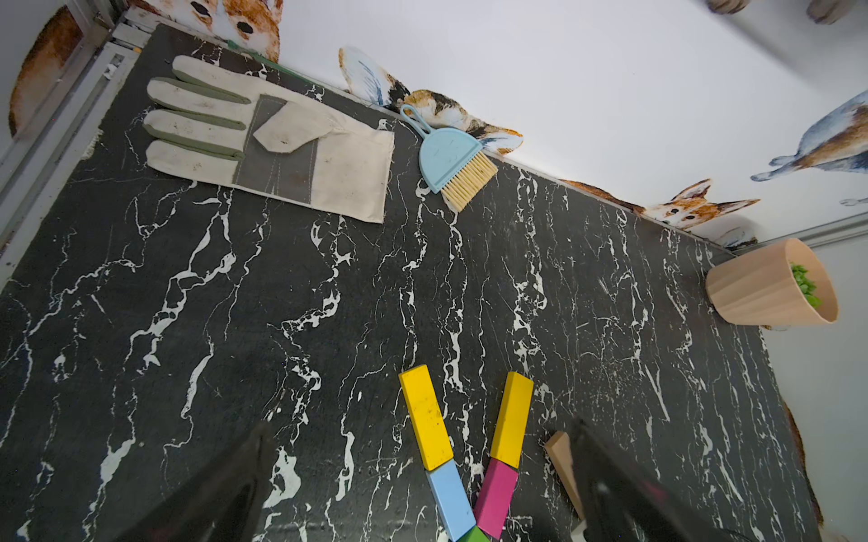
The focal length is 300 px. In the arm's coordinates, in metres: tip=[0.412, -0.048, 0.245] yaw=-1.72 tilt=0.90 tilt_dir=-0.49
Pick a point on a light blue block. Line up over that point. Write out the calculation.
Light blue block: pixel (453, 505)
Where the gripper would land: (332, 403)
Offset right in the picture: about 0.119 m
Offset up in the picture: about -0.086 m
Picture right, in the arm's axes = (cos(yaw), sin(yaw)) = (cos(-1.72), sin(-1.72)) = (-0.149, -0.989)
Picture up, in the arm's axes = (-sin(yaw), cos(yaw)) = (0.989, -0.149)
Move = offset right * picture right + offset up * picture up = 0.119 * (-0.149, -0.989) + (-0.086) * (0.989, -0.149) = (-0.103, -0.105) m
Target = tip + move = (0.412, -0.048) + (-0.103, -0.105) = (0.309, -0.153) m
Length of the move = sqrt((-0.103)^2 + (-0.105)^2) = 0.147 m
Lined up to begin with (within 0.02 m)? 0.147 >= 0.02, so no
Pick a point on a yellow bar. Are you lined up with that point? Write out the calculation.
Yellow bar: pixel (435, 446)
Where the gripper would land: (332, 403)
Offset right in the picture: about 0.101 m
Offset up in the picture: about -0.038 m
Picture right, in the arm's axes = (cos(yaw), sin(yaw)) = (cos(-1.72), sin(-1.72)) = (-0.149, -0.989)
Picture up, in the arm's axes = (-sin(yaw), cos(yaw)) = (0.989, -0.149)
Move = offset right * picture right + offset up * picture up = 0.101 * (-0.149, -0.989) + (-0.038) * (0.989, -0.149) = (-0.053, -0.094) m
Target = tip + move = (0.412, -0.048) + (-0.053, -0.094) = (0.359, -0.142) m
Length of the move = sqrt((-0.053)^2 + (-0.094)^2) = 0.108 m
Lined up (within 0.02 m)? 0.108 >= 0.02, so no
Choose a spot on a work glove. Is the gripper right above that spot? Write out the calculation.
Work glove: pixel (318, 159)
Where the gripper would land: (332, 403)
Offset right in the picture: about -0.044 m
Offset up in the picture: about 0.249 m
Picture right, in the arm's axes = (cos(yaw), sin(yaw)) = (cos(-1.72), sin(-1.72)) = (-0.149, -0.989)
Picture up, in the arm's axes = (-sin(yaw), cos(yaw)) = (0.989, -0.149)
Move = offset right * picture right + offset up * picture up = -0.044 * (-0.149, -0.989) + 0.249 * (0.989, -0.149) = (0.253, 0.006) m
Target = tip + move = (0.412, -0.048) + (0.253, 0.006) = (0.665, -0.042) m
Length of the move = sqrt(0.253^2 + 0.006^2) = 0.253 m
Lined up (within 0.02 m)? 0.253 >= 0.02, so no
